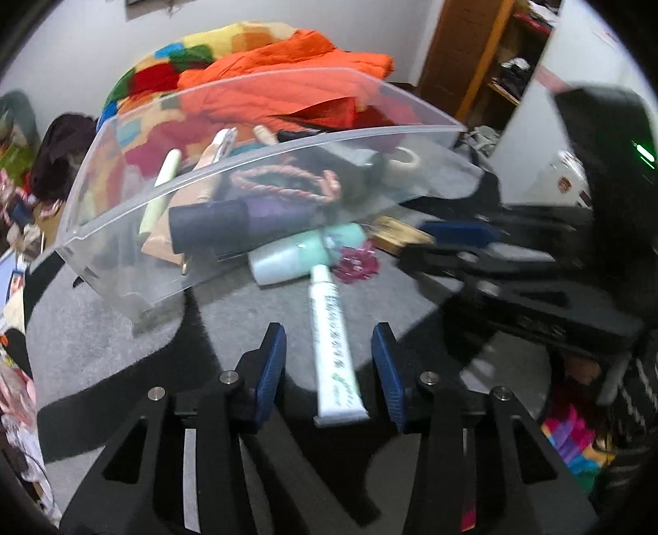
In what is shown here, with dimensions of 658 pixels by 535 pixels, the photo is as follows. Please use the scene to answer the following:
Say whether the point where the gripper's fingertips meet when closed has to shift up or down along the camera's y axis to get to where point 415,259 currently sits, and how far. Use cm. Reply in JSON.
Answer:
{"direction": "up", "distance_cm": 3.8}

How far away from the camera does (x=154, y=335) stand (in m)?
0.12

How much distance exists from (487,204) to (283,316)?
0.750 feet

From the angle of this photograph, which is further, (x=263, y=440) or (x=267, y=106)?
(x=267, y=106)

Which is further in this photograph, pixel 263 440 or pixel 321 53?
pixel 321 53

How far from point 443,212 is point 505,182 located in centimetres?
131.5

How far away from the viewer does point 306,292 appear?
0.14 metres

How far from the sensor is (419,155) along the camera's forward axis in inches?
6.07

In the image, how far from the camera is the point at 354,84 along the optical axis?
0.728 ft

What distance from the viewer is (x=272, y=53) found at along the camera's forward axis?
0.41 m

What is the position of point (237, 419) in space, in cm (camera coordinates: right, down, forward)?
(-2.7, 4.4, 6.0)

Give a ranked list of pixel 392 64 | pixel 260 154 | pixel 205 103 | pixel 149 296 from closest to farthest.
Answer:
pixel 260 154
pixel 149 296
pixel 205 103
pixel 392 64

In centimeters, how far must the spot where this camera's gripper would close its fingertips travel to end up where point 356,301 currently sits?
2.5

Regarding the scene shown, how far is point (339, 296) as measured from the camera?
144 mm

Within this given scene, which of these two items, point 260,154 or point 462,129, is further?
point 462,129

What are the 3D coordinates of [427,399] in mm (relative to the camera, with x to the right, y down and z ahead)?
(30, 41, 65)

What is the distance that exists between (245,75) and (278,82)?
3.4cm

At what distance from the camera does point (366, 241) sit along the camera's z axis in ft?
0.51

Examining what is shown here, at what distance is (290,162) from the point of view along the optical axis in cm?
10.6

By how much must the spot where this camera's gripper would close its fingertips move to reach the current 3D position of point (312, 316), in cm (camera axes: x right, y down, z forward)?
(-0.9, -0.7, 0.5)

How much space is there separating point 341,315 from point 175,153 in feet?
0.68

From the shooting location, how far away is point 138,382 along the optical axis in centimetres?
9.8

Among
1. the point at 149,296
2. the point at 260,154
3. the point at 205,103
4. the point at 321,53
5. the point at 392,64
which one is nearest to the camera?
the point at 260,154

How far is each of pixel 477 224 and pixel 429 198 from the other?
76mm

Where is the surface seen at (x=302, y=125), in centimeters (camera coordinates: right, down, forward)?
(-2.3, -11.7, 18.6)

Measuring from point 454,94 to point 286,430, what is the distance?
2359 mm

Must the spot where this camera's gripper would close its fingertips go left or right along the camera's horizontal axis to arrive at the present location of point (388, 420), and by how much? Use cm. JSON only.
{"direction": "right", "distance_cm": 2.9}
